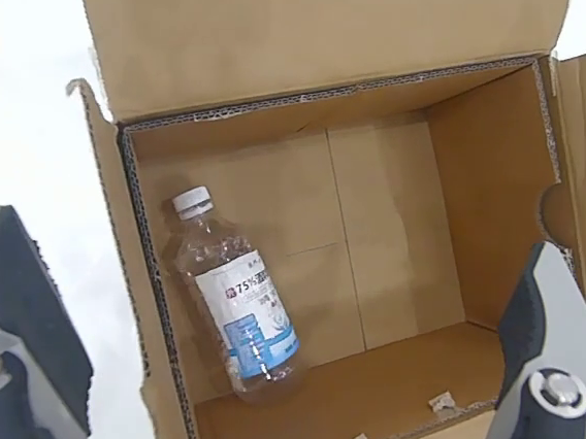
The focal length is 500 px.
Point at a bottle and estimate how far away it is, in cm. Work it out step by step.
Location: (221, 265)
Edge pixels: (186, 192), (280, 393)
Apparent span = sqrt((280 - 186)^2 + (393 - 192)^2) = 222 px
Real span: about 18.3 cm
Distance = focal length * real span / apparent span = 500 * 18.3 / 222 = 41.2 cm
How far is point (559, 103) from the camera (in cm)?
35.0
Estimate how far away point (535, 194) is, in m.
0.38
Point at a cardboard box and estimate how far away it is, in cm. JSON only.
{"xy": [326, 38], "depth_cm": 28.4}
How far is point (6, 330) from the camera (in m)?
0.09
